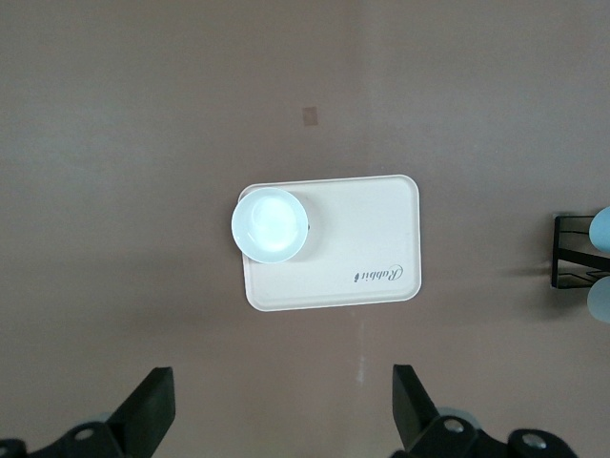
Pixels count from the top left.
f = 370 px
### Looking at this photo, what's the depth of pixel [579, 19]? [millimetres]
approx. 605 mm

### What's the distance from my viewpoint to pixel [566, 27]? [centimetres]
approx. 61 cm

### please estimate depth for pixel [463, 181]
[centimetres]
approx. 63 cm

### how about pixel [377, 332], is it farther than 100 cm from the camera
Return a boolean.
false

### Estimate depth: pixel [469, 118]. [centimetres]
approx. 62 cm

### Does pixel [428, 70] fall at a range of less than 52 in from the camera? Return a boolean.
true

